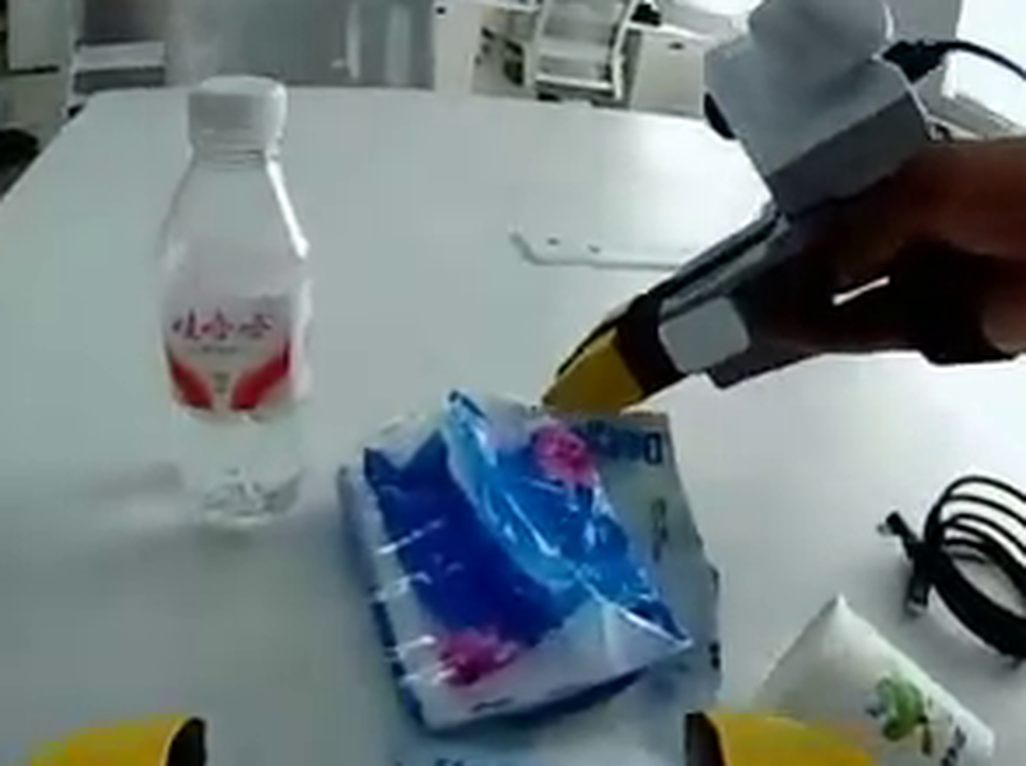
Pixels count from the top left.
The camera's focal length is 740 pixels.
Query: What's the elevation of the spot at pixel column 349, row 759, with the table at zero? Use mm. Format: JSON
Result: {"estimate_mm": 0}
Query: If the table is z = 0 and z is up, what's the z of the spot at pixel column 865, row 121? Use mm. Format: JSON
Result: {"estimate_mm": 200}
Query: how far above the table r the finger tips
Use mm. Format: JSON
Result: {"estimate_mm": 111}
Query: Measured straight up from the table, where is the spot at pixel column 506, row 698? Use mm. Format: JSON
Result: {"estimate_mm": 24}
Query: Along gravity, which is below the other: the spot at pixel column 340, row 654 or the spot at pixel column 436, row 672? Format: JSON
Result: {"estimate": "spot at pixel column 340, row 654"}
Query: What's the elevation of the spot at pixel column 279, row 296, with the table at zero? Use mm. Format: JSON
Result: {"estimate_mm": 108}
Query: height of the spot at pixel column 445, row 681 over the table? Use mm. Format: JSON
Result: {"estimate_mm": 21}
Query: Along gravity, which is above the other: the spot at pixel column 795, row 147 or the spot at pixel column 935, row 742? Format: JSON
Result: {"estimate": "spot at pixel column 795, row 147"}
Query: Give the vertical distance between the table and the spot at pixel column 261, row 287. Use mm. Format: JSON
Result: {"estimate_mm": 112}
